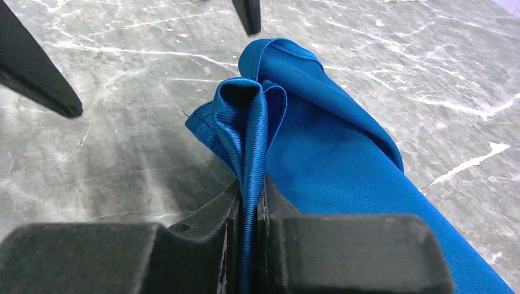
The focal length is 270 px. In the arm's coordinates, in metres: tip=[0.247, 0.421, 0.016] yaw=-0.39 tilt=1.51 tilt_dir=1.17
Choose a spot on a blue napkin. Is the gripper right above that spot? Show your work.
Blue napkin: at (304, 135)
Where the gripper would land: (254, 179)
Offset right in the image ≈ 0.032 m
Offset up in the image ≈ 0.034 m
Image right, in the arm's axes = (cos(yaw), sin(yaw)) = (cos(-0.39), sin(-0.39)) = (0.925, -0.380)
Image up, in the arm's axes = (-sin(yaw), cos(yaw)) = (0.380, 0.925)
Move = offset right × image right + offset up × image up = 0.032 × (0.925, -0.380) + 0.034 × (0.380, 0.925) = (0.043, 0.019) m
Goal = tip + move = (0.247, 0.421) + (0.043, 0.019) = (0.290, 0.440) m
Length of the move = √(0.043² + 0.019²) = 0.047 m
Lined up (within 0.02 m)? 0.047 ≥ 0.02, so no
